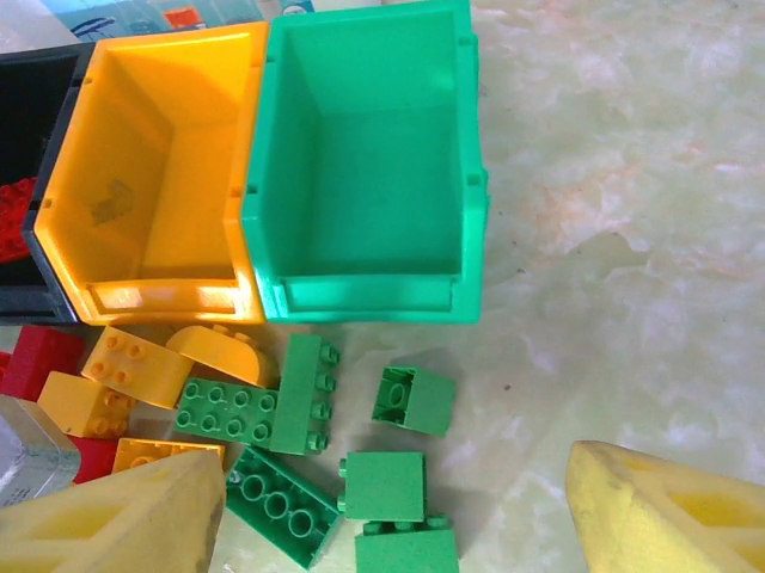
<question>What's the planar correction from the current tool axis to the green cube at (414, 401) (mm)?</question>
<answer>13 millimetres right, 83 millimetres down</answer>
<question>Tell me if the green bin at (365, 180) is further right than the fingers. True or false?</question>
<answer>false</answer>
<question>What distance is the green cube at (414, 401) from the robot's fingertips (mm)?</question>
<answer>151 millimetres</answer>
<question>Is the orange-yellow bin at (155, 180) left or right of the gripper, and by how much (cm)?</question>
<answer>17.2 centimetres left</answer>
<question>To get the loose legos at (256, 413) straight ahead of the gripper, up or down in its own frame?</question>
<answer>down</answer>
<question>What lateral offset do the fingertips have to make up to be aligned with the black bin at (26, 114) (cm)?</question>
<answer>28.2 centimetres left</answer>
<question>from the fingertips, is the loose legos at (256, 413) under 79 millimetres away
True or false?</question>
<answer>false</answer>
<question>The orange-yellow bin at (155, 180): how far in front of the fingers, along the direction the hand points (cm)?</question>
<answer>27.4 centimetres</answer>
